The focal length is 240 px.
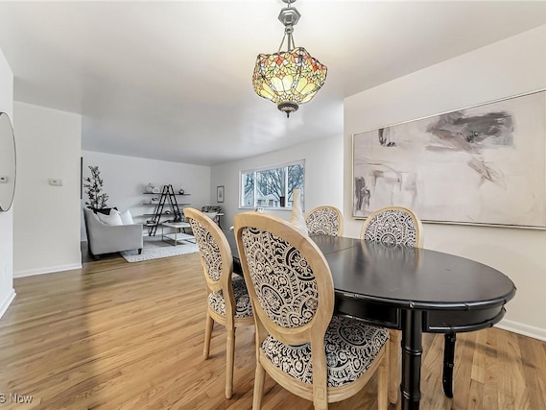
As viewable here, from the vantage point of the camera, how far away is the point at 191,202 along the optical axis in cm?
795

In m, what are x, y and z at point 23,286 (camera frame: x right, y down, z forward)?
(-2.76, 0.91, 2.85)

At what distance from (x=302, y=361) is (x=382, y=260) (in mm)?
608

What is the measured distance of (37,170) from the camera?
3.32 m

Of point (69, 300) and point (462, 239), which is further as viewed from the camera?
point (69, 300)

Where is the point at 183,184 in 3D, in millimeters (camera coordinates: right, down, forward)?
(-2771, -632, 7758)

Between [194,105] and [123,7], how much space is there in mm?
1557

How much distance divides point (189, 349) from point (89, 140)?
516 centimetres

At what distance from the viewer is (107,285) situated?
9.61 ft

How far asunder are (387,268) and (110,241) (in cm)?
462

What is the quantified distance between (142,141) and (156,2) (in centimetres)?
404

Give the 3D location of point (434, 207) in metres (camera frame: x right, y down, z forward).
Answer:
(1.47, 0.03, 2.12)

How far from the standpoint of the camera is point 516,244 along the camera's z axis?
1.72m

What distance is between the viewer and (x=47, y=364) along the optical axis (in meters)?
1.53

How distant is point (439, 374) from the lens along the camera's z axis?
1347mm

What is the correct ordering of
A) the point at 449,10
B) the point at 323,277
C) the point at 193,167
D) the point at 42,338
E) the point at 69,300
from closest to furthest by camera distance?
the point at 323,277 < the point at 449,10 < the point at 42,338 < the point at 69,300 < the point at 193,167

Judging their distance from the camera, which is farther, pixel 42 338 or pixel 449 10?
pixel 42 338

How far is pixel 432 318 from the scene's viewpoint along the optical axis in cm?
74

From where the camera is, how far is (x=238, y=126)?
397cm

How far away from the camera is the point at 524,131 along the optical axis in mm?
1655

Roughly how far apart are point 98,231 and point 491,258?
521 centimetres

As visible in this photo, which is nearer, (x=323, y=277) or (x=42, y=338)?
(x=323, y=277)

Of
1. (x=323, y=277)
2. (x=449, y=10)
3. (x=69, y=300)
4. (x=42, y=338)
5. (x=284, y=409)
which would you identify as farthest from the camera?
(x=69, y=300)
